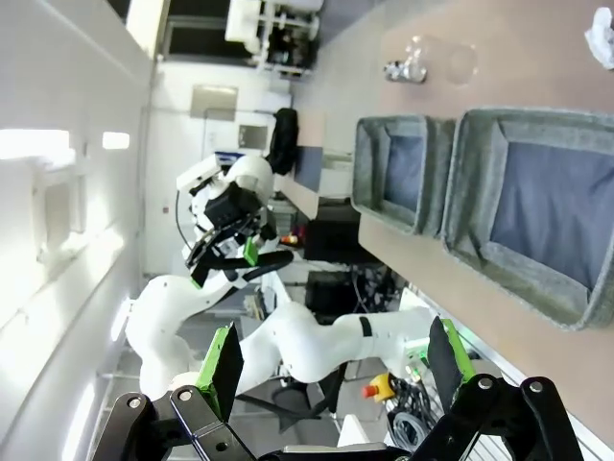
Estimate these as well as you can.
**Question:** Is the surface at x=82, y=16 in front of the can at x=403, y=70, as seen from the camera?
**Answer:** No

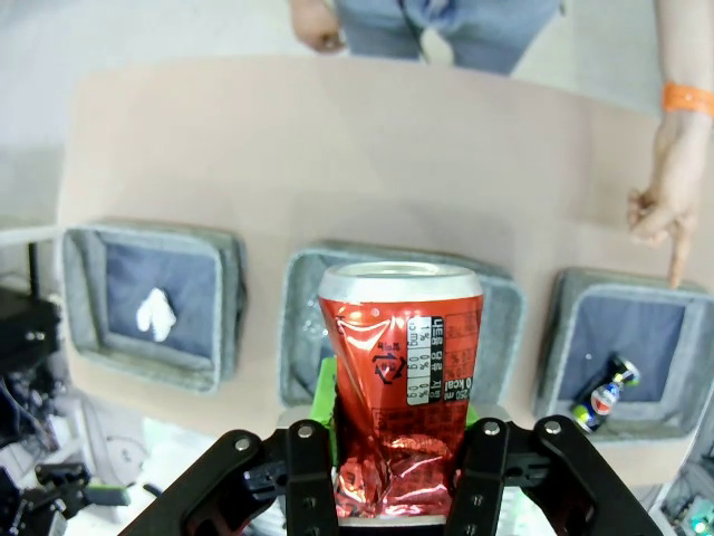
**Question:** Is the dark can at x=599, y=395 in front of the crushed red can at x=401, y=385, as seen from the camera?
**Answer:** No

